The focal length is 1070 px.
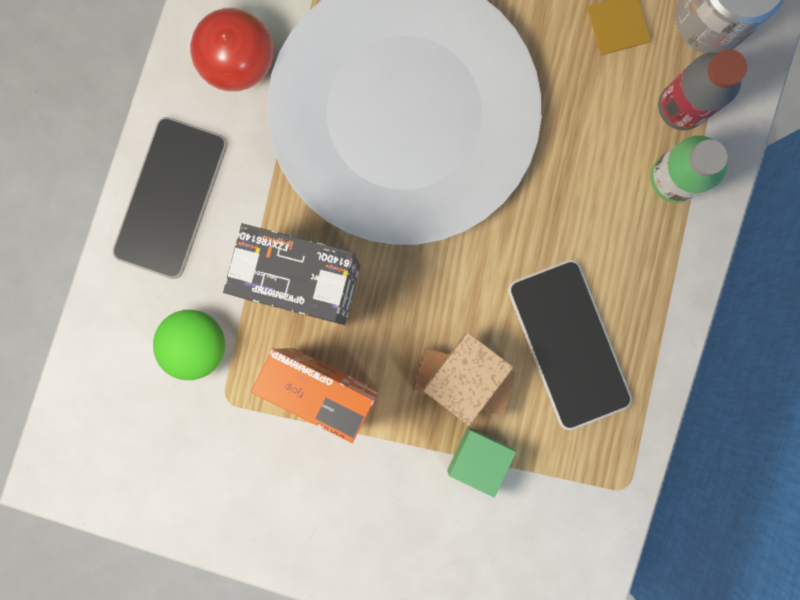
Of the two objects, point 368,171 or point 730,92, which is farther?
point 368,171

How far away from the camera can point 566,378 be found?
1.024 m

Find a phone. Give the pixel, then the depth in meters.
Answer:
(169,198), 1.031 meters

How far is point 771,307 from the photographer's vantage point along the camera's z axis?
149.8cm

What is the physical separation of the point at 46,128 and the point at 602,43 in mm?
1076

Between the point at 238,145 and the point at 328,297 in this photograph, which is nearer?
the point at 328,297

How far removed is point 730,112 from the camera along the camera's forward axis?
1043 millimetres

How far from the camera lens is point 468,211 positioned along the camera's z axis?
3.346 feet

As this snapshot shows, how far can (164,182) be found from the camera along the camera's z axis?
103.2 centimetres

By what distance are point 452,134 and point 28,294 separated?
3.267 ft

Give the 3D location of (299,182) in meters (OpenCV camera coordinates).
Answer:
(-0.096, -0.112, 1.018)

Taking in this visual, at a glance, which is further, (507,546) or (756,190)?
(756,190)

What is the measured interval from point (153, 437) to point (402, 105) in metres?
0.401

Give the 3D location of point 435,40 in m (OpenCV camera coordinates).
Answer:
(0.035, -0.253, 1.041)

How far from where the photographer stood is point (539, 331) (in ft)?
3.365

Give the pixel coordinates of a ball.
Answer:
(188, 345)

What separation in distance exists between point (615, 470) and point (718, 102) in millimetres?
357

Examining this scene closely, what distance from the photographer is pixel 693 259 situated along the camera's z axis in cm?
103.7

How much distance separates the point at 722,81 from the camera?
0.896 m
